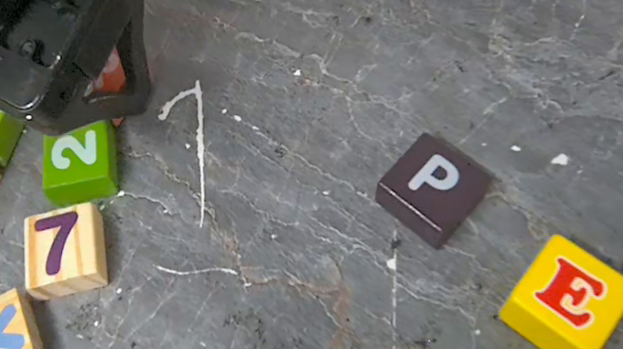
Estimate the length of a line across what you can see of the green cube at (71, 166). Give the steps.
Physical size ≈ 3.2 cm
Opposite edges: (42, 172), (117, 157)
Apparent size = √((117 - 42)² + (172 - 157)²) = 76 px
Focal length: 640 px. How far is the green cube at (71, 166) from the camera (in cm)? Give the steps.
Distance = focal length · physical size / apparent size = 640 · 3.2 / 76 = 26.9 cm
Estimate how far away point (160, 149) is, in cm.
28.4
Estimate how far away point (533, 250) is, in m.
0.237
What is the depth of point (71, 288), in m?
0.253
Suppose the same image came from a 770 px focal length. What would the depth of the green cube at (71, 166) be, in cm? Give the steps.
Distance = focal length · physical size / apparent size = 770 · 3.2 / 76 = 32.4 cm
